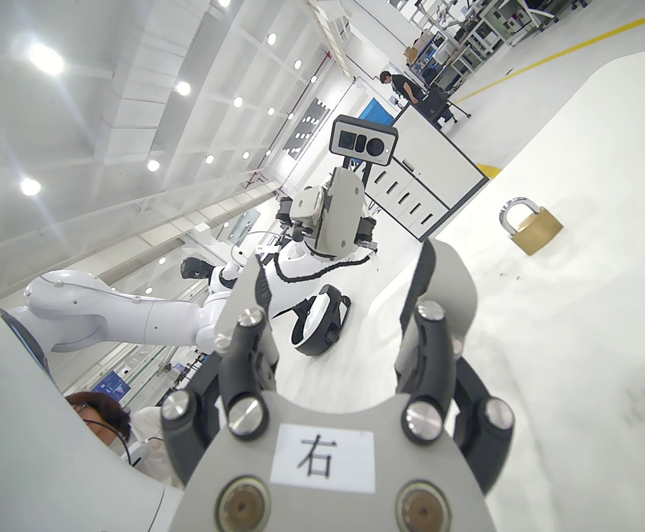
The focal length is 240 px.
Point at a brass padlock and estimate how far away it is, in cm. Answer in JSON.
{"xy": [534, 229], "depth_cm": 24.4}
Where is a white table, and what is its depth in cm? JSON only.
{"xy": [554, 342], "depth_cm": 18.4}
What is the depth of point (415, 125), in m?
1.774
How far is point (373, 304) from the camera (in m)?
0.547
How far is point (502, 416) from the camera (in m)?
0.064
